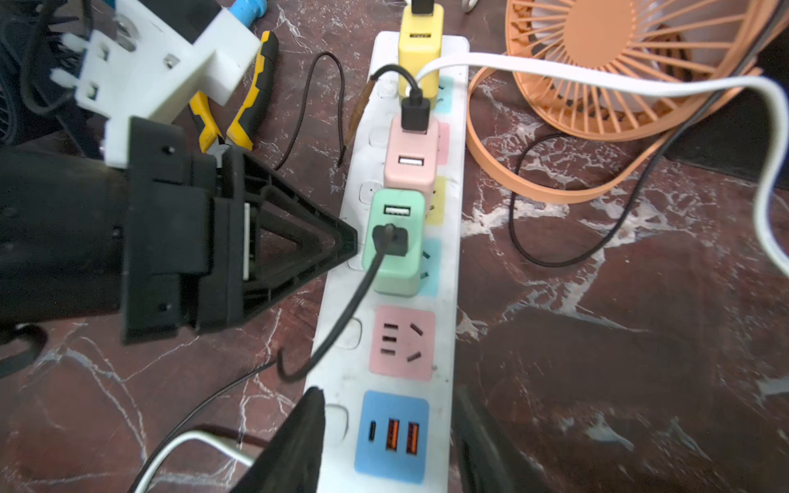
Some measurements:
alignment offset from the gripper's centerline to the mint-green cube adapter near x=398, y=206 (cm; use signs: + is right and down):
+0.4, -4.4
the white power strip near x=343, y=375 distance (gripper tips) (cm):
6.1
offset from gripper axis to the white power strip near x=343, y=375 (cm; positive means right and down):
-2.5, +3.8
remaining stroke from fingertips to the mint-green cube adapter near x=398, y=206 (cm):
6.1
